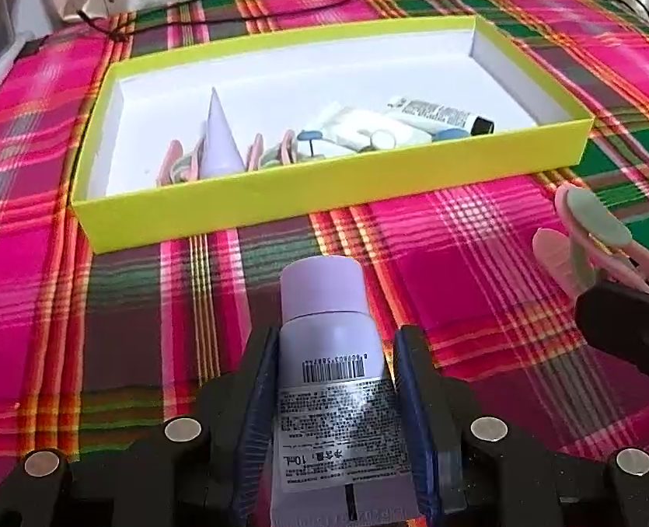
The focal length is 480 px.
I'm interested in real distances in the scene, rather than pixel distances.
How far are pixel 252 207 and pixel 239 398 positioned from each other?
0.145 metres

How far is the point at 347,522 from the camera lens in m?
0.098

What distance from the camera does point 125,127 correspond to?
0.972 feet

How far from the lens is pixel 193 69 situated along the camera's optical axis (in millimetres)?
312

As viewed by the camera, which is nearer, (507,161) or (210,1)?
(507,161)

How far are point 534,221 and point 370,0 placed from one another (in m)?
0.340

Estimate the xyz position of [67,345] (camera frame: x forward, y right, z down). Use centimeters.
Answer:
(19.2, -11.5, 3.9)

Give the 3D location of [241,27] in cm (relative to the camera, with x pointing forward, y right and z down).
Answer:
(40.7, -8.0, -21.9)

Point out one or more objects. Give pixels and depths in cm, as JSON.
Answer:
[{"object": "box", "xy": [338, 186], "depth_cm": 22.7}, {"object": "soft white tube", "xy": [334, 411], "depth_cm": 10.7}, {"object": "cone", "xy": [219, 139], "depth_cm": 23.1}, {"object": "plaid cloth", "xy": [19, 271], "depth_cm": 22.0}]

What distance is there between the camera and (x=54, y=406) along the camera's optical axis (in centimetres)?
17.2

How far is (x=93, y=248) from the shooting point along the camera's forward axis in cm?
22.2

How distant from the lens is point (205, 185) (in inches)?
8.26

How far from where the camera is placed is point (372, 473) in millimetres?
100

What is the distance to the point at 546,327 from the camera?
0.619ft

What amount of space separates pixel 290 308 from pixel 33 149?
0.909 ft

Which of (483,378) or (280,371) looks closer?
(280,371)

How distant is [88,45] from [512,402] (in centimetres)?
48.5

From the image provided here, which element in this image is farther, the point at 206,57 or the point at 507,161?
the point at 206,57
